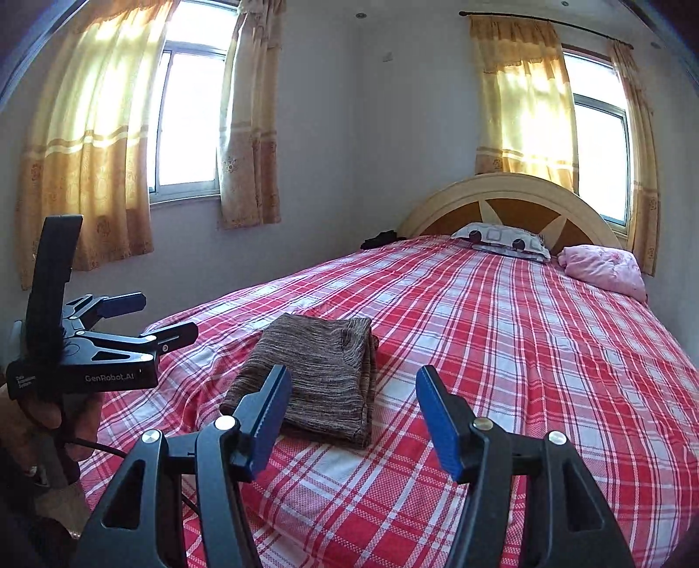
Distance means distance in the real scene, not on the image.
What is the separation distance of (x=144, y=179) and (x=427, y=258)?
1.42 metres

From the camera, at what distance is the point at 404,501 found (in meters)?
0.22

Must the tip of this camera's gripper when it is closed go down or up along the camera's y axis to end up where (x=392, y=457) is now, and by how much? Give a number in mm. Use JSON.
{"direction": "down", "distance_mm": 144}

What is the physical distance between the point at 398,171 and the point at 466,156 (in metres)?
0.59

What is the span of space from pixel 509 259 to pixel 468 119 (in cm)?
118.0

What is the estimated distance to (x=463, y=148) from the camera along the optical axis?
1.67 m

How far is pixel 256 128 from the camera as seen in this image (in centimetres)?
126.4

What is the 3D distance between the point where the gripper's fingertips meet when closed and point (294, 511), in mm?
201

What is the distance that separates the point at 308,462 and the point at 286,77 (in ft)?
7.03

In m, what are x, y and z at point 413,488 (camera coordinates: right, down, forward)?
(0.065, 0.198, 0.230)

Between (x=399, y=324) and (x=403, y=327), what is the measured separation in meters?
0.01

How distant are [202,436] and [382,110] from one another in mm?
2528

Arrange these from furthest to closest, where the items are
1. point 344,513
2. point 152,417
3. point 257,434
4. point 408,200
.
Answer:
point 408,200 → point 152,417 → point 344,513 → point 257,434

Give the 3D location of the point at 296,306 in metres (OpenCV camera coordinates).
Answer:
(-0.138, 0.014, 0.663)

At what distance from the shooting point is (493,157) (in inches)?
60.15

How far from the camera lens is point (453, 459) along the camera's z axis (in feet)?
0.23

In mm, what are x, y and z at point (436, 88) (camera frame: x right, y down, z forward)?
(683, -1720, 1590)

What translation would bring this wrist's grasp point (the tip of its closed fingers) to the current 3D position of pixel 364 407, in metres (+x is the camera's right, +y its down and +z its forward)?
(0.014, 0.095, 0.187)

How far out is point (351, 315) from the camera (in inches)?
25.07

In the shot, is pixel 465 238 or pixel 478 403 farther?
pixel 465 238

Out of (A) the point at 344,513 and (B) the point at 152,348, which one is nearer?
(B) the point at 152,348

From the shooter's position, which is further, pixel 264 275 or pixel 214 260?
pixel 264 275

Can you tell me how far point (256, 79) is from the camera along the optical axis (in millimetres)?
1113

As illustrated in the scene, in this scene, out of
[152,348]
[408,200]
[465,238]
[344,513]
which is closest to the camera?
[152,348]

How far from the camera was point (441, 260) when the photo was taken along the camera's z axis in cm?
120.7

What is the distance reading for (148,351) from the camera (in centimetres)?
13.4

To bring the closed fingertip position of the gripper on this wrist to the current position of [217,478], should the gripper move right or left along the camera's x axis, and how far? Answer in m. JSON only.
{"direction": "left", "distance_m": 0.037}
